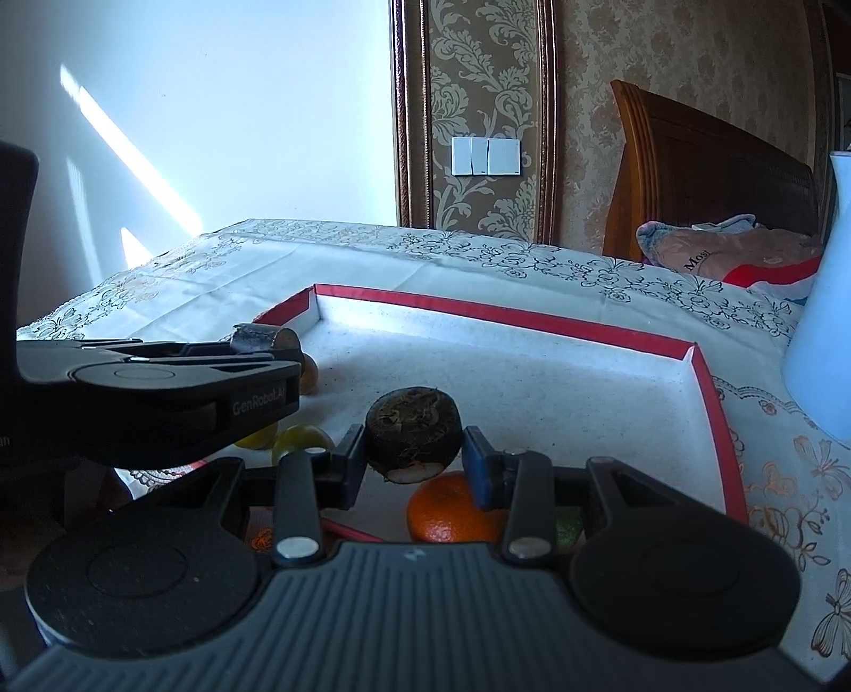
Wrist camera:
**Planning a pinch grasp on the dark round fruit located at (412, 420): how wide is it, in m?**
The dark round fruit located at (412, 420) is approximately 0.034 m in width.

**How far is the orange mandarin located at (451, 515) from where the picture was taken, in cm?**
The orange mandarin located at (451, 515) has a depth from the camera of 14.3 cm.

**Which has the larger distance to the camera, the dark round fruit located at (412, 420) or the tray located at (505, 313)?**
Between the dark round fruit located at (412, 420) and the tray located at (505, 313), the more distant from the lens is the tray.

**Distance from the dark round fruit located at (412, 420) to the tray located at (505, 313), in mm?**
The tray located at (505, 313) and the dark round fruit located at (412, 420) sit about 171 mm from each other.

